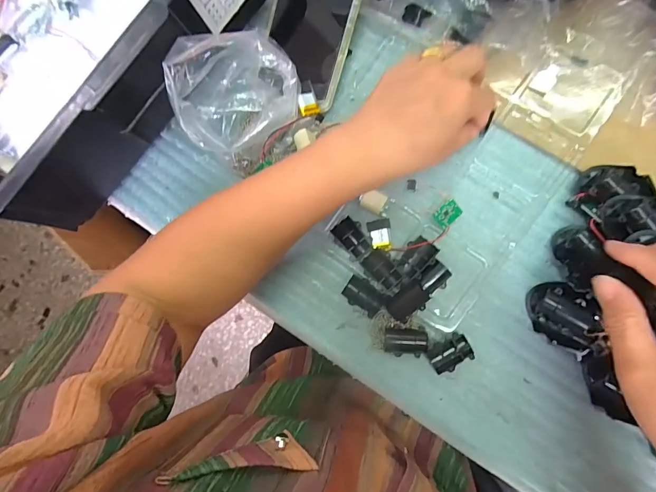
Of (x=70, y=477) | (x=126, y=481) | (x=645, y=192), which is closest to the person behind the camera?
(x=70, y=477)

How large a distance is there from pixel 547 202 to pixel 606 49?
0.152 metres

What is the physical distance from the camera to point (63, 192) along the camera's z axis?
333mm

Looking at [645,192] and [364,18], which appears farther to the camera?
[364,18]

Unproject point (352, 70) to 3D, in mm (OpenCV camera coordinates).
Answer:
(25, -177, 384)

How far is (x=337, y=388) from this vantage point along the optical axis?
38.8 centimetres

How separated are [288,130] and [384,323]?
20.6 cm

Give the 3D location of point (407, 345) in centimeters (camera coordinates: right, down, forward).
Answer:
(7.2, 9.0, 34.4)

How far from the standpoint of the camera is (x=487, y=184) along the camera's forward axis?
357mm

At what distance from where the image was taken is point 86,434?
0.573ft

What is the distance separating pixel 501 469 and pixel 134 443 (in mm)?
297

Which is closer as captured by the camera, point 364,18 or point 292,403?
point 292,403

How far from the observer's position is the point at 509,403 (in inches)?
13.22

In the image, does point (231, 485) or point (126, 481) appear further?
point (231, 485)

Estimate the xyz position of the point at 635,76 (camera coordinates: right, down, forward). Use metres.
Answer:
(0.274, -0.151, 0.339)

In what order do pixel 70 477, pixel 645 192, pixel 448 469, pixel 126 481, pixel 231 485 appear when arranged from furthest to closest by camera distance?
1. pixel 448 469
2. pixel 645 192
3. pixel 231 485
4. pixel 126 481
5. pixel 70 477

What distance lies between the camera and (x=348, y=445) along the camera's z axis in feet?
0.898

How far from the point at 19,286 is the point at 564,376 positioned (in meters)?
1.482

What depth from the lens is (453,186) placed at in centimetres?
35.7

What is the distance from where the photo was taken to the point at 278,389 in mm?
354

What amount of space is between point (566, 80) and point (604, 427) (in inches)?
12.02

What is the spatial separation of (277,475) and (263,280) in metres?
0.179

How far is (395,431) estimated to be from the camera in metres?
0.382
